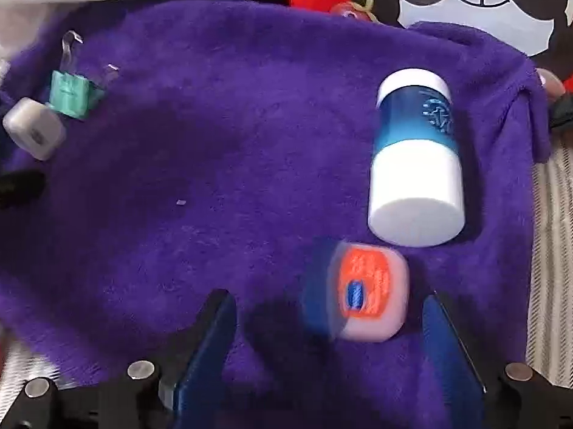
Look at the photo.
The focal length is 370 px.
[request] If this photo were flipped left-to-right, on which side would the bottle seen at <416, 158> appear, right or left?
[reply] Left
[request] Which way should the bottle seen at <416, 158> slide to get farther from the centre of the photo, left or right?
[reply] Right
